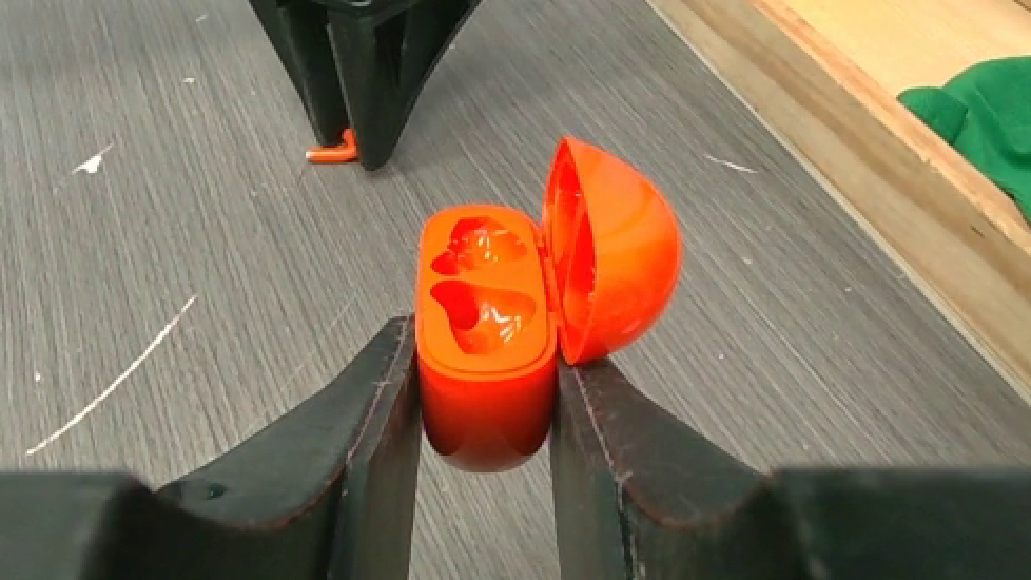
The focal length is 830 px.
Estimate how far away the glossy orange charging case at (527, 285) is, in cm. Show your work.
Physical span ≈ 4.6 cm
Edge pixels: (421, 401), (634, 170)
Span in pixels = √((634 - 421)² + (401 - 170)²) = 314 px
Depth = focal length × physical span / span in pixels = 830 × 4.6 / 314 = 12.2 cm
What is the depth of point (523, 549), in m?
0.260
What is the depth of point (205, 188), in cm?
36.0
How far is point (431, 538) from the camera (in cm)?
26.0
